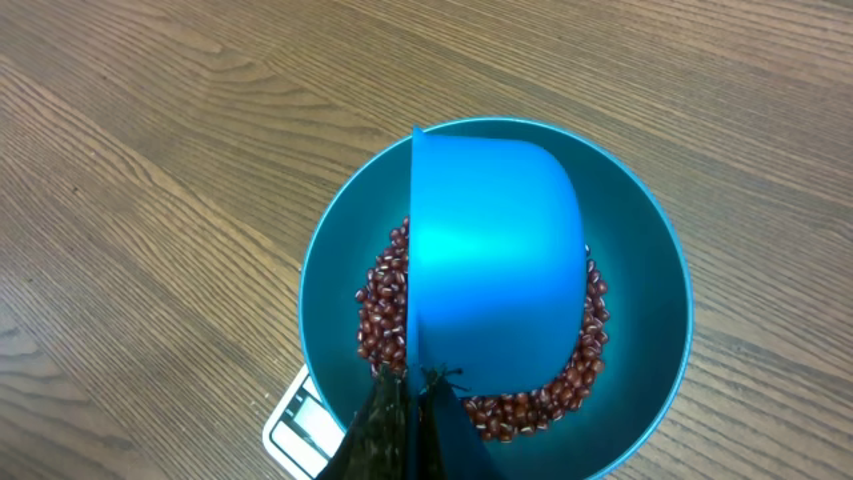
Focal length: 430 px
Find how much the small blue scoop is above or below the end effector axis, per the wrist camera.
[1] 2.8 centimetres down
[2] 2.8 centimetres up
2
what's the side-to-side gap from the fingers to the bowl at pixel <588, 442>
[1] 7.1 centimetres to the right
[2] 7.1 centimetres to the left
1
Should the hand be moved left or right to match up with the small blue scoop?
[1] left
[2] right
2
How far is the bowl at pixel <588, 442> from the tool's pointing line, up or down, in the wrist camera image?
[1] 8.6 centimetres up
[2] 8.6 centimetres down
2
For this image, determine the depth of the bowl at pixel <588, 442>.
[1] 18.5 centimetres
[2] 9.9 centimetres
1
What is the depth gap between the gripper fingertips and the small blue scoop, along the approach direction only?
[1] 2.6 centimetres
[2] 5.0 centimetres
1
